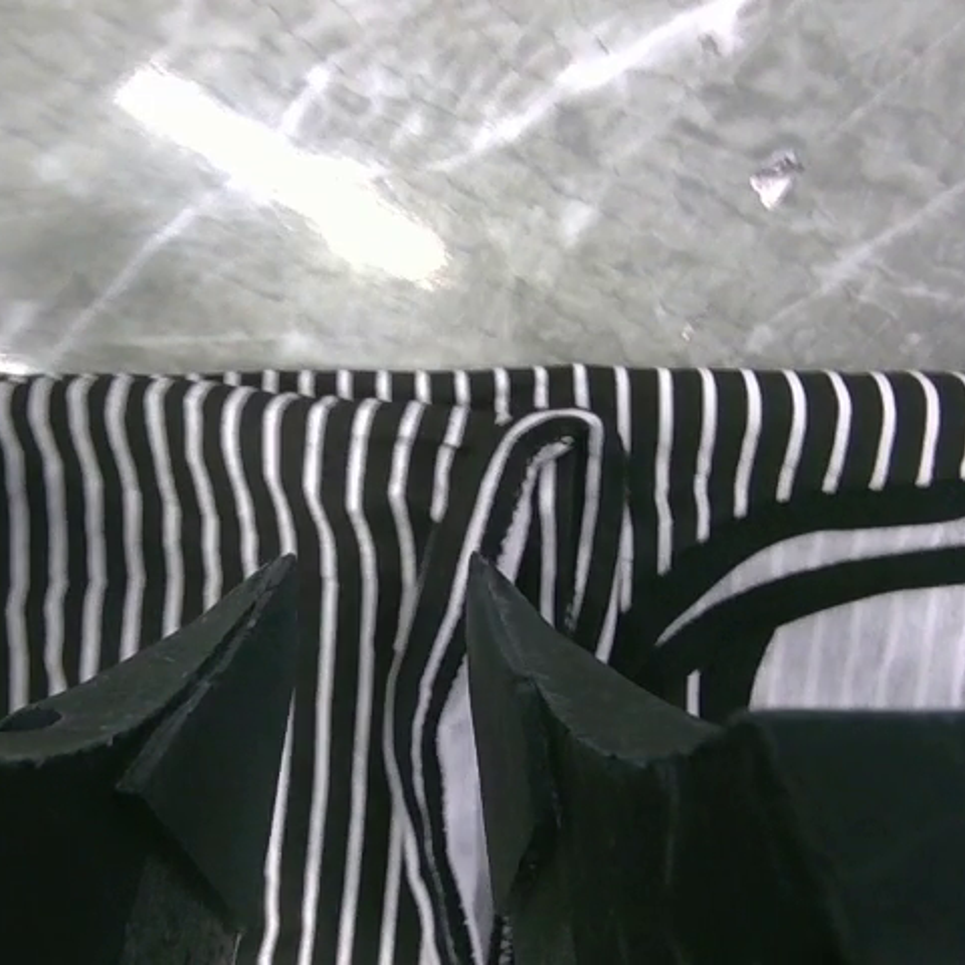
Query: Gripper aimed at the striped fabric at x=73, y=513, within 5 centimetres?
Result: No.
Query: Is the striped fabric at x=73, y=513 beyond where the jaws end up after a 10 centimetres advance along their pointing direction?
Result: No.
